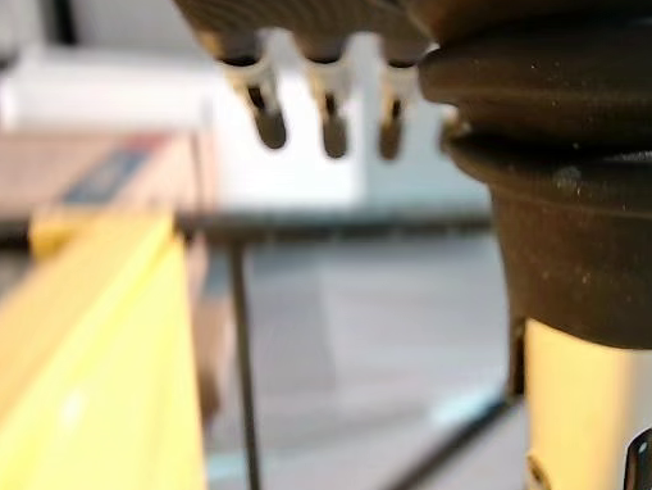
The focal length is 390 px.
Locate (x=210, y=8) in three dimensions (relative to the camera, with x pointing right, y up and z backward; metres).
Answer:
(-0.026, 0.054, -0.089)

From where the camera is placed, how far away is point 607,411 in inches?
2.92

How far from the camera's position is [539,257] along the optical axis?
0.071m

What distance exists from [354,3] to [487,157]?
47mm

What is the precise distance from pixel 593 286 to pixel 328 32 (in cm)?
8.2

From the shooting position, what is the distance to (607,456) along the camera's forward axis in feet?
0.268

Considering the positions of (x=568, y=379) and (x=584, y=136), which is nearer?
(x=584, y=136)

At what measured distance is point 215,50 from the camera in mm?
109

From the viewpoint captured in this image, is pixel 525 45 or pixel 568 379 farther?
pixel 568 379

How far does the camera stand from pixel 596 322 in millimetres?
68

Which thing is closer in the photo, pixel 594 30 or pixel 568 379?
pixel 594 30

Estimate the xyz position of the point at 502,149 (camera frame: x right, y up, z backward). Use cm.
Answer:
(3.0, 1.6, -6.4)

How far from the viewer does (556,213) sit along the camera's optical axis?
64 mm

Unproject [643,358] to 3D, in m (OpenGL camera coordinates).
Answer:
(0.057, -0.020, -0.067)

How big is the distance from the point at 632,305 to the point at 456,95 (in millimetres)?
47

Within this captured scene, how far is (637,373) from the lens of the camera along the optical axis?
69 mm

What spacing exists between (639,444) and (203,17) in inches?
5.29

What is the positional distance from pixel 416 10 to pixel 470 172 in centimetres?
3.0

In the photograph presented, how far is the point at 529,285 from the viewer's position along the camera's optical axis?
7.5 centimetres

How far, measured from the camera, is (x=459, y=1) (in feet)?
0.193
